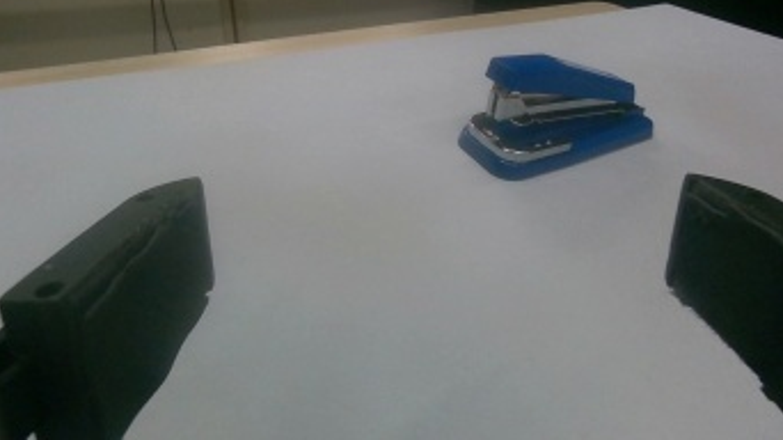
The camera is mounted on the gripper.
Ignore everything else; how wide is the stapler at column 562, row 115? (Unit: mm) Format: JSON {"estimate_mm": 69}
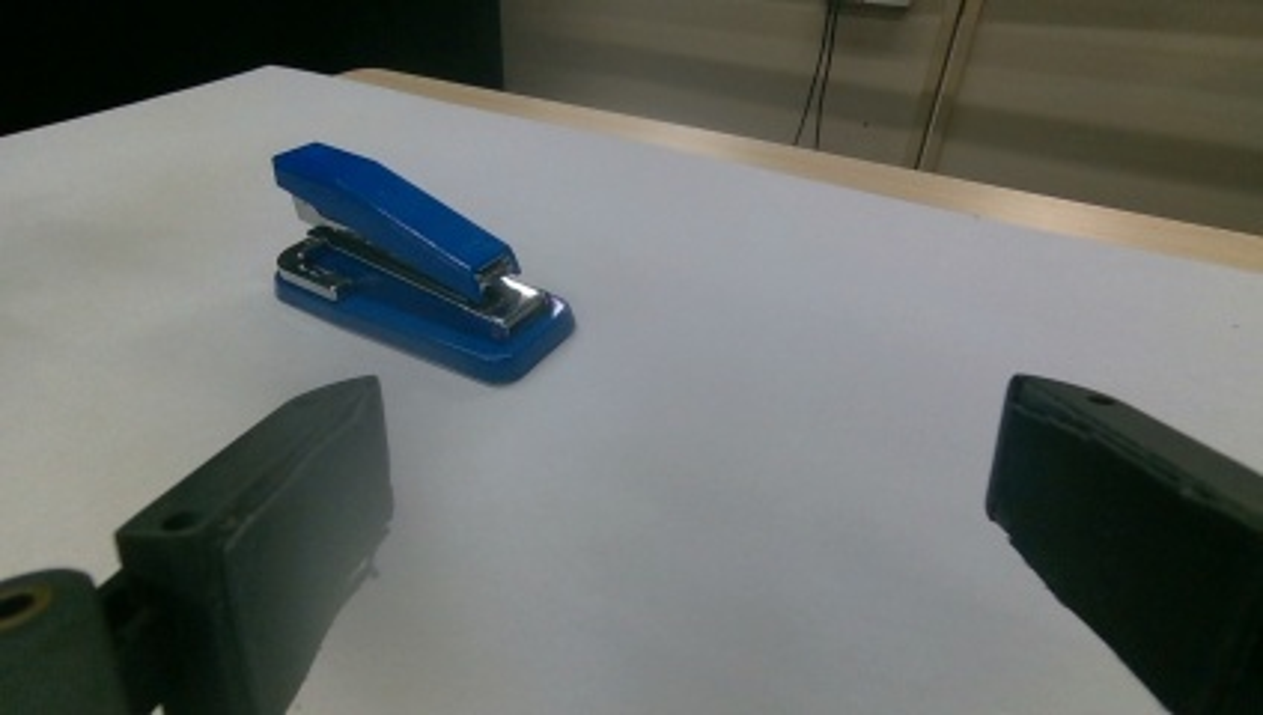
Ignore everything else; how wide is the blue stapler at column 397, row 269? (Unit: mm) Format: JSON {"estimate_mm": 58}
